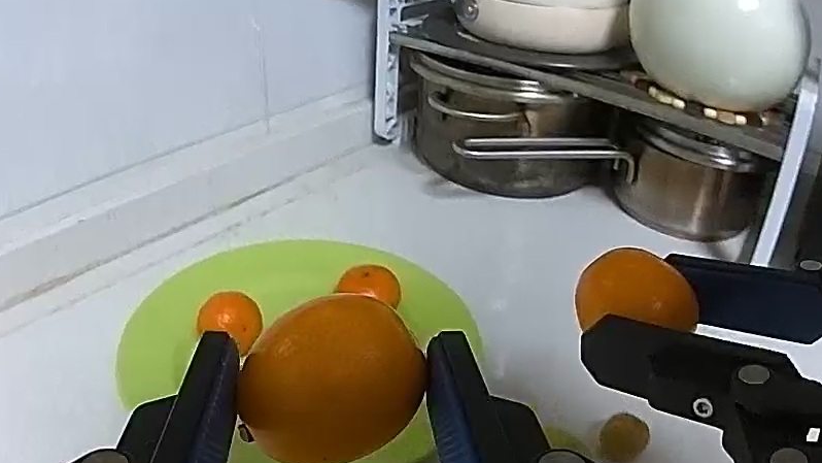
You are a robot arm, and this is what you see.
How much distance separates the camera from the large orange at pixel <336, 377>?
A: 4 in
B: 7 in
C: 3 in
D: 2 in
A
Could you figure out which of the small orange fruit at pixel <233, 312> and the green plate is farther away?
A: the small orange fruit
B: the green plate
B
Determine whether the large orange at pixel <336, 377> is narrower than 0.8 in.
A: Yes
B: No
B
